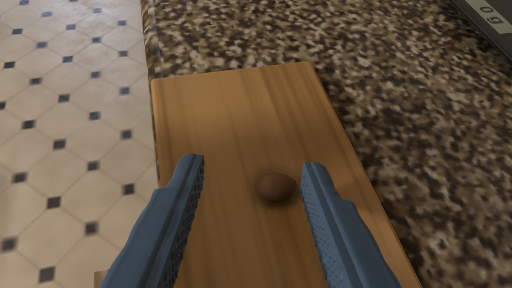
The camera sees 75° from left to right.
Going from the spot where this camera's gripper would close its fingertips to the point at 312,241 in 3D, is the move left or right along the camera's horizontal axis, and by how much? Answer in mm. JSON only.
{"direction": "right", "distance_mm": 36}

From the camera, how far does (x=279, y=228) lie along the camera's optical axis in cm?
20.4

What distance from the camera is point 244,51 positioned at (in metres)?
0.32

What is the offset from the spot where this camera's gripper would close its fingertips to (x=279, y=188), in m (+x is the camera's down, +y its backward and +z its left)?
(0.012, -0.034, -0.016)

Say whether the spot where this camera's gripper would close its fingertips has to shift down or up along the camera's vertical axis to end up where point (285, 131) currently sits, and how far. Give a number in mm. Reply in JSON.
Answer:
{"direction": "up", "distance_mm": 24}

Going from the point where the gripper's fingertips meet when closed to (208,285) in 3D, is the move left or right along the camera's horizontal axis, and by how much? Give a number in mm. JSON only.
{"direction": "left", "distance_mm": 24}

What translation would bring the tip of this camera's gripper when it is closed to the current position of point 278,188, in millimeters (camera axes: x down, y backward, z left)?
(12, -34, -15)

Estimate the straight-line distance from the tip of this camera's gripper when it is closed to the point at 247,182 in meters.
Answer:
0.05

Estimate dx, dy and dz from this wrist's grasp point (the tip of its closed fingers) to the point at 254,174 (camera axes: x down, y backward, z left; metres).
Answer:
(0.006, -0.057, -0.001)

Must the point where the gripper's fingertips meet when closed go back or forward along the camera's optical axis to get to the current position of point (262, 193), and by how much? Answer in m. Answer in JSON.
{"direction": "forward", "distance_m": 0.037}

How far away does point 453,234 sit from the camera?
22.5 centimetres

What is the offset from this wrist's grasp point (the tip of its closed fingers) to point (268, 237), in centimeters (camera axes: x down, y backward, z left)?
(4.2, -3.2, -0.9)

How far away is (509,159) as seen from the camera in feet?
0.87

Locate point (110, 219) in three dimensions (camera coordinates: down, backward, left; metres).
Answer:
(0.260, -1.145, 0.502)

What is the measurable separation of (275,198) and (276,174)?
0.01 meters

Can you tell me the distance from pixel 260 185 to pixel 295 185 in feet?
0.07

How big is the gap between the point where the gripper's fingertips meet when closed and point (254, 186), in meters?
0.05

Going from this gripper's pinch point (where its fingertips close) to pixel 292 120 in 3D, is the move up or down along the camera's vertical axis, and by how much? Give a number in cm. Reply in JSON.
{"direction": "up", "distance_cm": 3.3}

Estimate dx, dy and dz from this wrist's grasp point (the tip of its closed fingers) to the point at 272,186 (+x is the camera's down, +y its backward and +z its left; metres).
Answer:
(0.011, -0.034, -0.012)

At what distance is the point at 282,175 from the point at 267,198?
0.67 inches
